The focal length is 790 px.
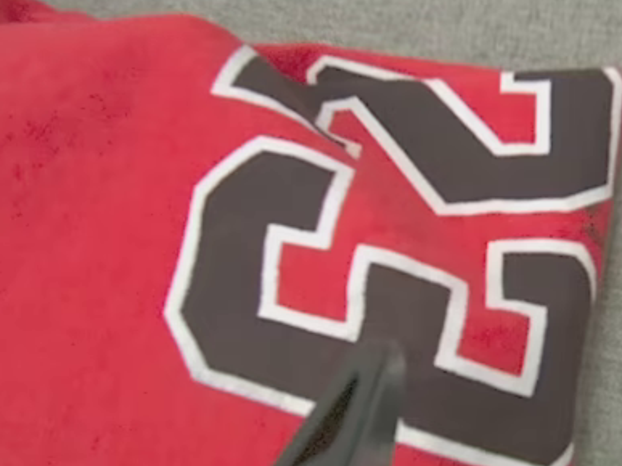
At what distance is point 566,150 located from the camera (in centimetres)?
14.5

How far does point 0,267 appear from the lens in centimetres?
16.7

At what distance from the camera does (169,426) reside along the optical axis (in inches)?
5.74

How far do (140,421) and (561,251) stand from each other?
0.262ft

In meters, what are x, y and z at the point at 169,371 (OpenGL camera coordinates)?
(-0.024, -0.025, -0.148)

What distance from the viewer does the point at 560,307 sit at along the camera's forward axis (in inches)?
5.20

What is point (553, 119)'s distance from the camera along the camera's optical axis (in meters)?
0.148

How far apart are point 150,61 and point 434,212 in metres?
0.059

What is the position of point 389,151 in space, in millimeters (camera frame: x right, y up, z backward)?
(15, 16, -157)

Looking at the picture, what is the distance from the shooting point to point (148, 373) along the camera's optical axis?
150 mm

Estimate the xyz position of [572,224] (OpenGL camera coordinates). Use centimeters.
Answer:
(4.7, 0.2, -13.8)

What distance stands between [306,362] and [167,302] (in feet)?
0.093

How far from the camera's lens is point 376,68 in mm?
173

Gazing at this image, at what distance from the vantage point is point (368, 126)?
16.2 centimetres

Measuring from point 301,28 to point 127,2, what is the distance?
51mm

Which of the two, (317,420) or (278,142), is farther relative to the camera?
(278,142)

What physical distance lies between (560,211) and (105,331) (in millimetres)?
85

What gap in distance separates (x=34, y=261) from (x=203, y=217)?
0.115 feet

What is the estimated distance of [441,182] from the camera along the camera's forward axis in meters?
0.151
